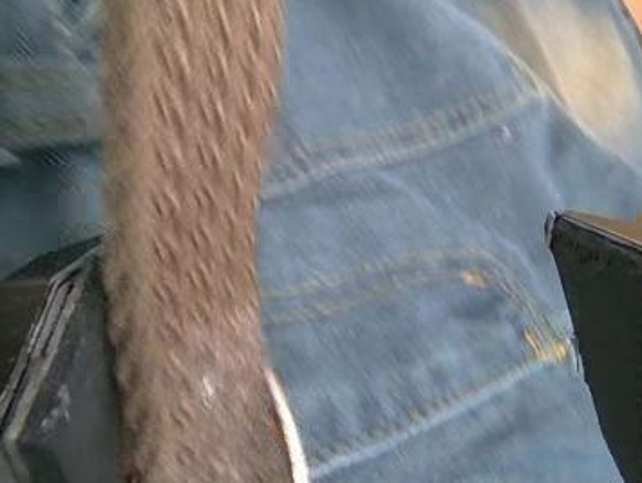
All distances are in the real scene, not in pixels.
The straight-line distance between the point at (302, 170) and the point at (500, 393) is 79 mm.
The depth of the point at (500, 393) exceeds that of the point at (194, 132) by 113 mm.
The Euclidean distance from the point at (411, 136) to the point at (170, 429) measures 172 mm.
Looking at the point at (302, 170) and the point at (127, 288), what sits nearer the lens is the point at (127, 288).
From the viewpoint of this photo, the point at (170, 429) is 74 mm away.
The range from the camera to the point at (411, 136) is 231 mm.
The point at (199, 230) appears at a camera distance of 80 mm.
